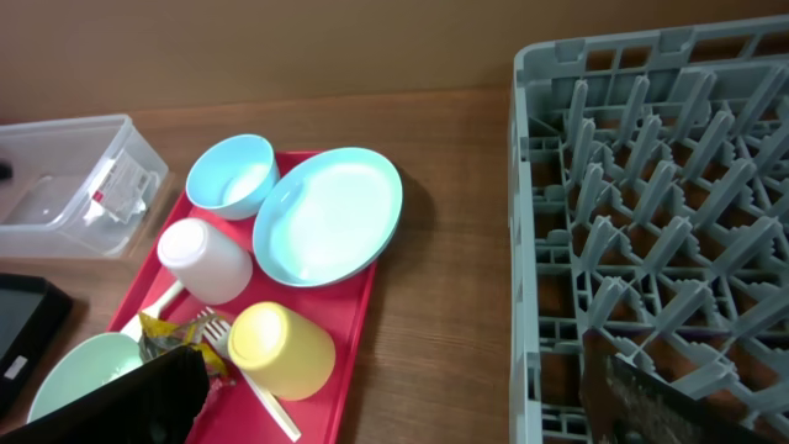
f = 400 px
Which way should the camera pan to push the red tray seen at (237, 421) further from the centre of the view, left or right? right
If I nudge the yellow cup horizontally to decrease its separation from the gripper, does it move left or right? right
